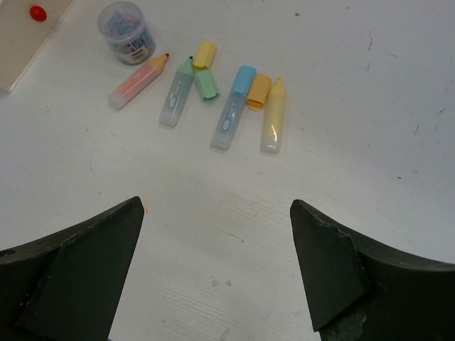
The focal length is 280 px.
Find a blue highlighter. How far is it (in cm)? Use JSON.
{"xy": [225, 133], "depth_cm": 34.4}
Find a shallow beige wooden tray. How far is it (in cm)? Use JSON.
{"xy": [24, 35], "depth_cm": 37.7}
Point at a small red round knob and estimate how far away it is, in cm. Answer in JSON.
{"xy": [38, 13], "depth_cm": 37.3}
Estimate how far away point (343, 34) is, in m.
0.385
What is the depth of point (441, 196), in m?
0.321
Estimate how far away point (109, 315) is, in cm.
11.2
